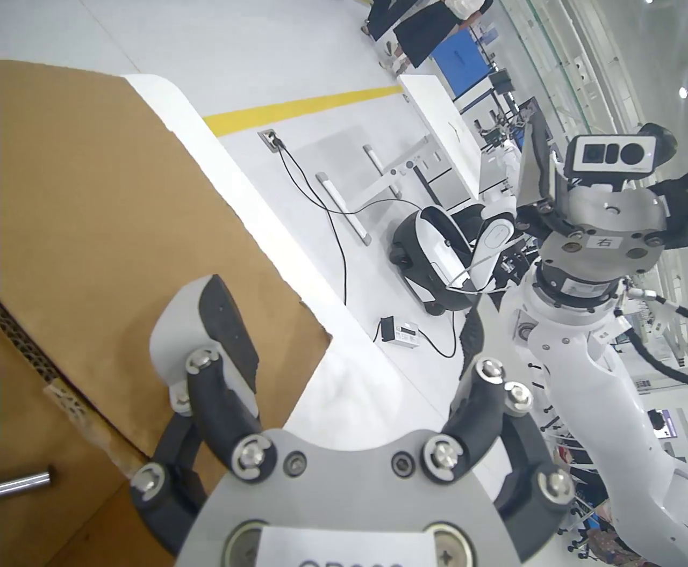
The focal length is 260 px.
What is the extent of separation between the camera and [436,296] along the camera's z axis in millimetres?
1648

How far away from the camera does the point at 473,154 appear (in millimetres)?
1439

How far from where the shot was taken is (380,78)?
274.4cm

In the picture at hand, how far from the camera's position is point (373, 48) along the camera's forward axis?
2.94 m

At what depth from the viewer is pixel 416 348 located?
156.2 cm

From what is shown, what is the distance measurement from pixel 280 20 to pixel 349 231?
175.2cm

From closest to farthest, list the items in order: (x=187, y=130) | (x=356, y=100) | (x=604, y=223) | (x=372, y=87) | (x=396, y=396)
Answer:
(x=604, y=223) → (x=187, y=130) → (x=396, y=396) → (x=356, y=100) → (x=372, y=87)

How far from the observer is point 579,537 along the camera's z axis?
117.00 inches

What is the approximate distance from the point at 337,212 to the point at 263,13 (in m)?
1.57

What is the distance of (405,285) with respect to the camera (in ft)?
5.60

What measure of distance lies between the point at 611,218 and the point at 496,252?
151.6cm

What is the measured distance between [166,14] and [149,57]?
0.36 meters

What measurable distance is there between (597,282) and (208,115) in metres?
1.44

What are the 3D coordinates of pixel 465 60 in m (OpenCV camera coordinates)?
(2.430, -4.758, 5.153)

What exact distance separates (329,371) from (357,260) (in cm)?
114.3

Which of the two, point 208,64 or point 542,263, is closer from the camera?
point 542,263

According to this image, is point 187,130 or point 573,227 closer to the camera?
point 573,227

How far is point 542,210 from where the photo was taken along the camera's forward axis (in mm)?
155

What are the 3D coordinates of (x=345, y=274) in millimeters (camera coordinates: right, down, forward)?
(-23, -49, 1350)

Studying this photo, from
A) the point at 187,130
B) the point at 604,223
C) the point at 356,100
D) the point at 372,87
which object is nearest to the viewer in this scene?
the point at 604,223

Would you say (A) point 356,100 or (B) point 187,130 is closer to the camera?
(B) point 187,130

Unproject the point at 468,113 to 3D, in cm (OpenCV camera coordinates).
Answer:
(100.0, -145.0, 211.5)

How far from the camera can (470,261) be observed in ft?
5.74
